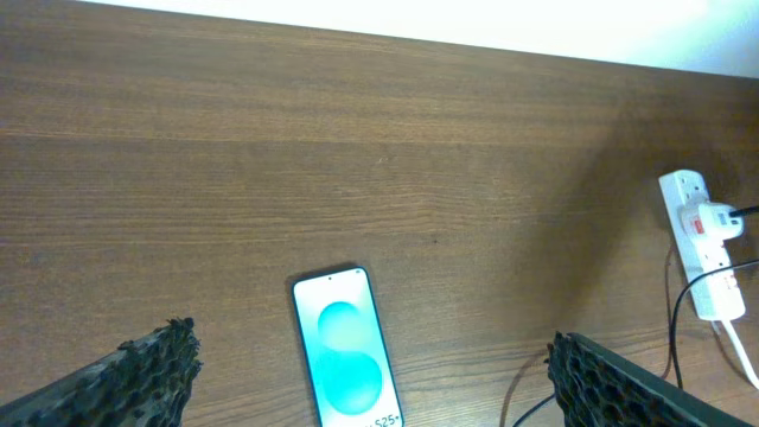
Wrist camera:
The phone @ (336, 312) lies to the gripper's left.
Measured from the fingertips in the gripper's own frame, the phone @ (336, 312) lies 4.1 cm left, 17.3 cm down and 21.8 cm forward.
